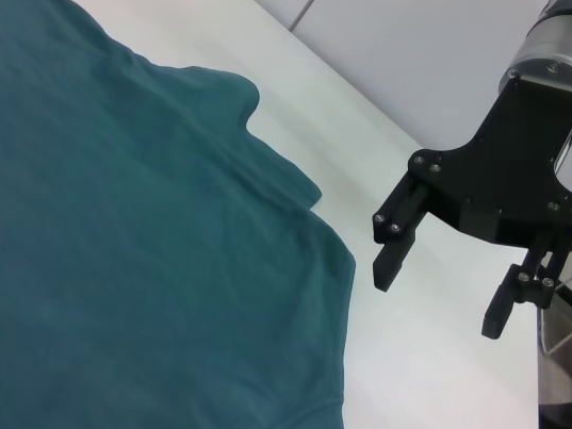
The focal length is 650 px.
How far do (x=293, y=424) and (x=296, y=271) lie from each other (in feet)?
0.40

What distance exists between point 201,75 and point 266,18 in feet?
0.90

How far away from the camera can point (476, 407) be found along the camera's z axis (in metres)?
0.46

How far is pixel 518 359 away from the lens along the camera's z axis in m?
0.55

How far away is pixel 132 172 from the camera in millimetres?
410

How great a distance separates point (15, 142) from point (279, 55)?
1.350ft

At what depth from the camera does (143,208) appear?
0.39 m

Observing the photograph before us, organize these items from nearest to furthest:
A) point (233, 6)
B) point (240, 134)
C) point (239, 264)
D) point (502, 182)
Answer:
point (502, 182), point (239, 264), point (240, 134), point (233, 6)

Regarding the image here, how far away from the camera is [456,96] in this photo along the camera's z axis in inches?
30.91

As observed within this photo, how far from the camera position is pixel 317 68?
0.78 metres

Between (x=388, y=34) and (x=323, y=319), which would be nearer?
(x=323, y=319)

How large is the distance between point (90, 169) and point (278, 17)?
1.619 feet

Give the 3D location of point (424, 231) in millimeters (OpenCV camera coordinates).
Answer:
(133, 16, 626)

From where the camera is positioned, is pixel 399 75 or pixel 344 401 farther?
pixel 399 75

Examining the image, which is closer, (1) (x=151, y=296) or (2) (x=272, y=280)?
(1) (x=151, y=296)

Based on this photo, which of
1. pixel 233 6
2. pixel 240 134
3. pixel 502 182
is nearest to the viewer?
pixel 502 182

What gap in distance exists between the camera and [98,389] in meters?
0.29

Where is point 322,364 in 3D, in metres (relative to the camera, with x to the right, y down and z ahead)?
(0.022, 0.091, 0.392)

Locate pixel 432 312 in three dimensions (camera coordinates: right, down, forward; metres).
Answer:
(0.118, 0.079, 0.523)

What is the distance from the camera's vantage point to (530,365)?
0.56 m

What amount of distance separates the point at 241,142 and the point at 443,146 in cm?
37.9

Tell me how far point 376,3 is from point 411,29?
0.05 metres

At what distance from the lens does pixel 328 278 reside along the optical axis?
0.46 m
